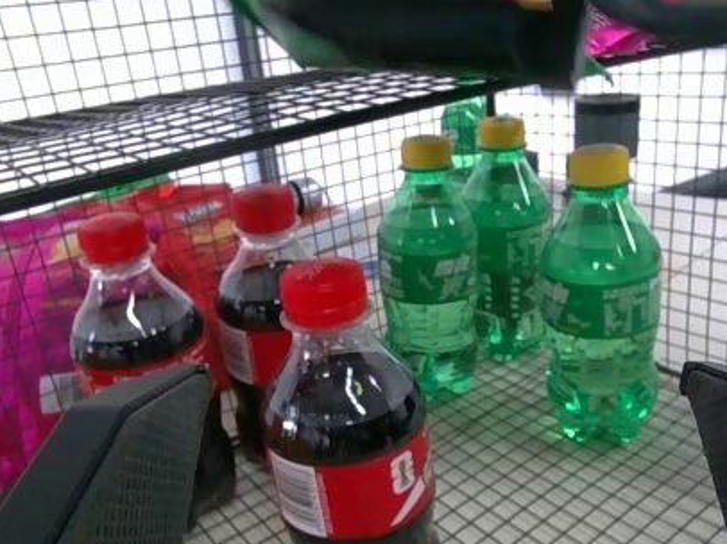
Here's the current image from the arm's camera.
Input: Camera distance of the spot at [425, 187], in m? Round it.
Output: About 0.40 m.
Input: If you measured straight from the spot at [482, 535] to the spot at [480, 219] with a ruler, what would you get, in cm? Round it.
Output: Somewhere around 19 cm.
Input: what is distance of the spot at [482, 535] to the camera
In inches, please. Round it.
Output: Somewhere near 13 in.
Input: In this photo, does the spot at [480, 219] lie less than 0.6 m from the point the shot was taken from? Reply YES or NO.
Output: YES.
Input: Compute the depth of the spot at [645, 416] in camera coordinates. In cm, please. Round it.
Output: 38 cm.
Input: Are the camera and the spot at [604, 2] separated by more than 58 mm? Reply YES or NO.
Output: YES.
